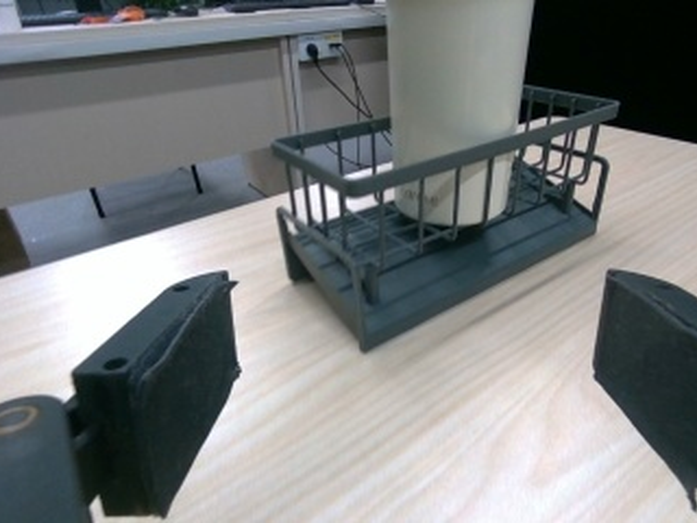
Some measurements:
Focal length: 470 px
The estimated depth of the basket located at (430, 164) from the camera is 25.3 cm.
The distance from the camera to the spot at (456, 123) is 27.0 cm.
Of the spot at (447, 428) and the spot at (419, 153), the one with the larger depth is the spot at (419, 153).
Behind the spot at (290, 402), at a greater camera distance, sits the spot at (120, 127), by 122.6 cm.
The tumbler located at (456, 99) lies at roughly 26.3 cm from the camera.
